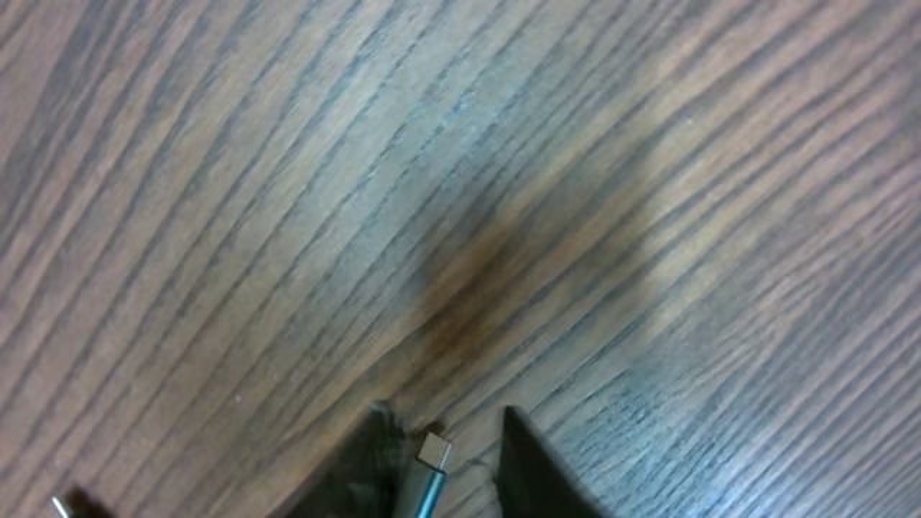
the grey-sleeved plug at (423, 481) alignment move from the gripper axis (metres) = left 0.009; down 0.035
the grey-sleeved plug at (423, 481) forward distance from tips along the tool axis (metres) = 0.016
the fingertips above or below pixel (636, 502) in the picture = above
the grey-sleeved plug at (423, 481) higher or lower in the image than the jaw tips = lower
